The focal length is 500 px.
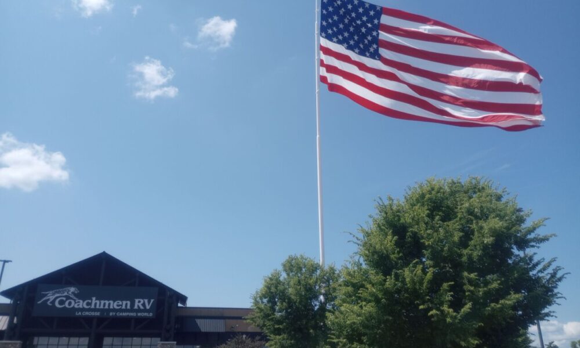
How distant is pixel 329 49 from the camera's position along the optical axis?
1669cm

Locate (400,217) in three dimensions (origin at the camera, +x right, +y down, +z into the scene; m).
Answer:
(3.94, 1.54, 17.69)

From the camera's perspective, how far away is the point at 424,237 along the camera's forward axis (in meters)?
16.6

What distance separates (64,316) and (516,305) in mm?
30960

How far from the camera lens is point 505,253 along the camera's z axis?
1811 centimetres

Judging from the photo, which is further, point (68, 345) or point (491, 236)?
point (68, 345)

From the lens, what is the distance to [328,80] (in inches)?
640

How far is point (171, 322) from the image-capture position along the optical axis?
36.5 meters

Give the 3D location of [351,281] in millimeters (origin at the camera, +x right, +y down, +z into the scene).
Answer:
(2147, 3740, 17250)

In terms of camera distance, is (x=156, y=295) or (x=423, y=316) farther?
(x=156, y=295)

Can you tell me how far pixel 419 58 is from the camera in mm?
15508

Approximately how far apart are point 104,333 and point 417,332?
29.1 meters

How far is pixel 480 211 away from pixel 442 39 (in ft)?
22.2

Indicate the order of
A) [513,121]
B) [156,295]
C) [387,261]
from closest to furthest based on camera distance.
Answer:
[513,121] → [387,261] → [156,295]

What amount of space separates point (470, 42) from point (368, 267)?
26.5 ft

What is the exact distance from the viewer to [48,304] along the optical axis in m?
35.3

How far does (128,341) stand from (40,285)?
25.7 ft

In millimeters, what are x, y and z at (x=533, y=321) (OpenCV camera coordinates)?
(8631, 5224, 17562)

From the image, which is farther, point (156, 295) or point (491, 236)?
point (156, 295)

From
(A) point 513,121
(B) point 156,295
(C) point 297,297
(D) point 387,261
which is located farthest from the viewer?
(B) point 156,295

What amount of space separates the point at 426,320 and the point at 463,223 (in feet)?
13.5

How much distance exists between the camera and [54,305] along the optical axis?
35375mm

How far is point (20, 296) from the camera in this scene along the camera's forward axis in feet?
118
